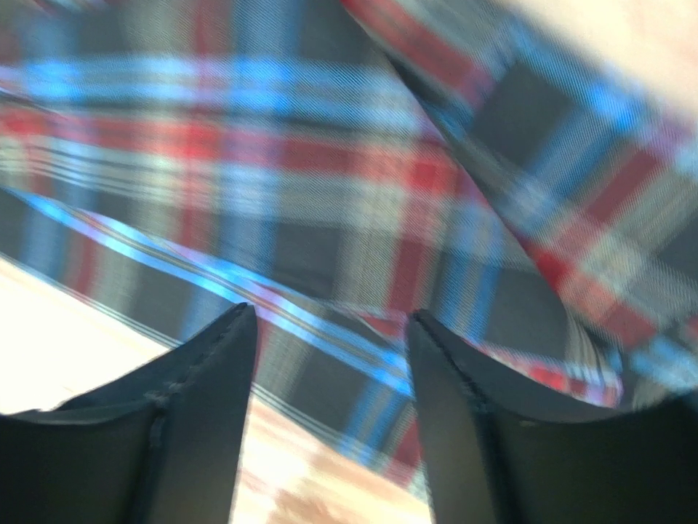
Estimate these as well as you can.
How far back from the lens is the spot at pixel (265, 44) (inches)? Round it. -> around 9in
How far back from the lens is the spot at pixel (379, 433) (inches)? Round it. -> around 11in
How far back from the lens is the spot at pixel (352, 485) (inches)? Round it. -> around 13in
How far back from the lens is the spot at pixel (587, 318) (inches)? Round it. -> around 10in
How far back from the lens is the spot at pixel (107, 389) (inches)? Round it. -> around 3in
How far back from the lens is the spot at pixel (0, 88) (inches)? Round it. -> around 10in
